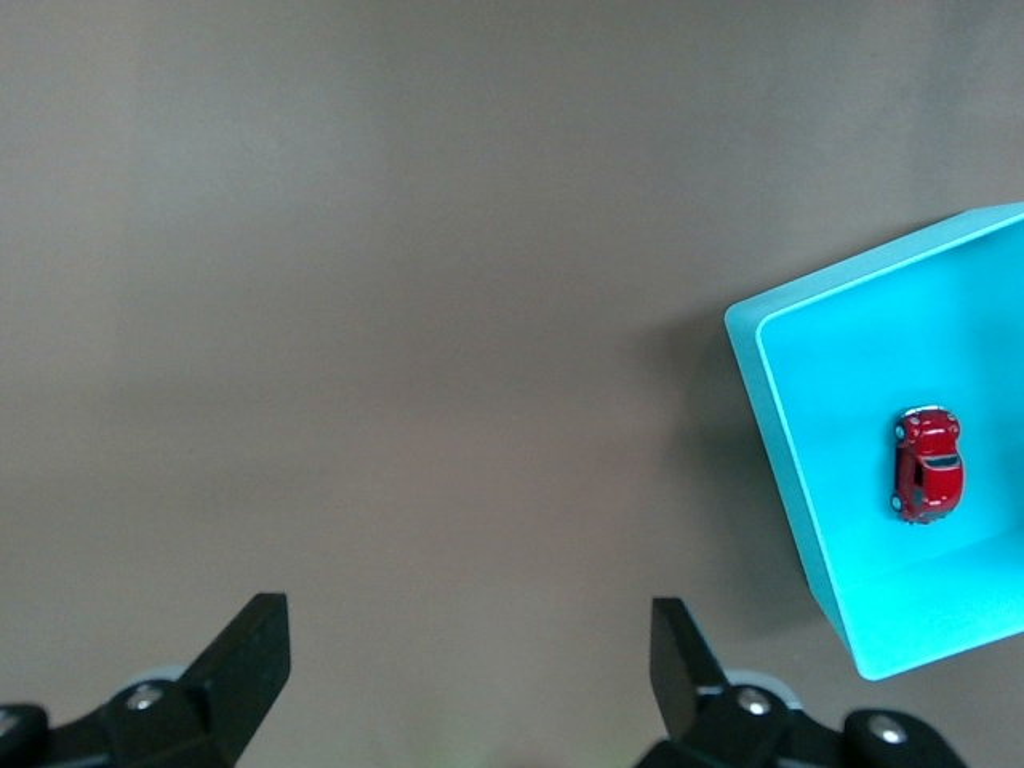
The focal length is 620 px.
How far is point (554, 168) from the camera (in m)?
0.484
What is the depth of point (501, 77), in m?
0.466
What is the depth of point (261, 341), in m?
0.520
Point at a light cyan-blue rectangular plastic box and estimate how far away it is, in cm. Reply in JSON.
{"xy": [912, 324], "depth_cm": 52.0}
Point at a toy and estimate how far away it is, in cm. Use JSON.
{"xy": [930, 468], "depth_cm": 52.0}
